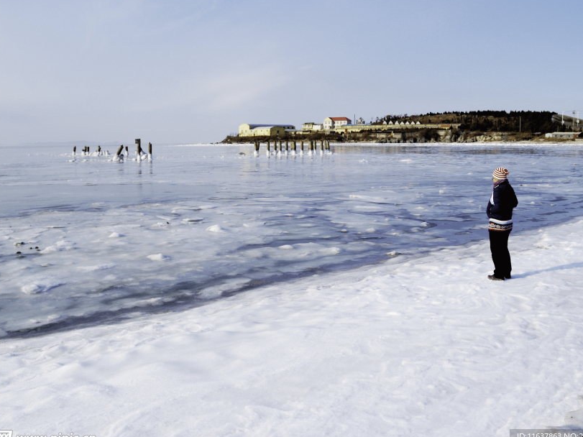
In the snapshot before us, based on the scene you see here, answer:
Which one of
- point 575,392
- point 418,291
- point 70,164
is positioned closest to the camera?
point 575,392

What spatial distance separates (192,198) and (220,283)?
31.1 feet

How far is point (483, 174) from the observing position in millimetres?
23516

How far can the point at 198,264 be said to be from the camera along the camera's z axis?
7.06m

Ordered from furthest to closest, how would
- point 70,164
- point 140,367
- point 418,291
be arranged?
point 70,164 > point 418,291 > point 140,367

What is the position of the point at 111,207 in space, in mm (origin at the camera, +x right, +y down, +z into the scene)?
(-4805, -297, 12911)

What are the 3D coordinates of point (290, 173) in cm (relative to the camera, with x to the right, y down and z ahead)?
(-7, -246, 2598)

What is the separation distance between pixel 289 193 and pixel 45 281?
10615 mm

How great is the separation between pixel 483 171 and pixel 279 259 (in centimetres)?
2126

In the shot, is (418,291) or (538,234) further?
(538,234)

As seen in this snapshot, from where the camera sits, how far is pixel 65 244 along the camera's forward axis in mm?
8269

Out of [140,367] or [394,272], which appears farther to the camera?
[394,272]

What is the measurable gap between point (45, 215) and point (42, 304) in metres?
6.91

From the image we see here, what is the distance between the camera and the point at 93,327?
4.74 m

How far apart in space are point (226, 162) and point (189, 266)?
33582 mm

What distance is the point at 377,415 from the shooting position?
275 centimetres

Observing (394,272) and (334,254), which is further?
(334,254)

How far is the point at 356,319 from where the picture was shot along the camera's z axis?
444 centimetres

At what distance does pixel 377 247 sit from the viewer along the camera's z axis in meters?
8.10

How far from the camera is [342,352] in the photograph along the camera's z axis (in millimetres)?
3632

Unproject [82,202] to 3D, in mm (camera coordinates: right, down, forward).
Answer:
(-6087, -470, 14087)

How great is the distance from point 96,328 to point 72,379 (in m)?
1.30

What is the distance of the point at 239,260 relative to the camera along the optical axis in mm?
7257
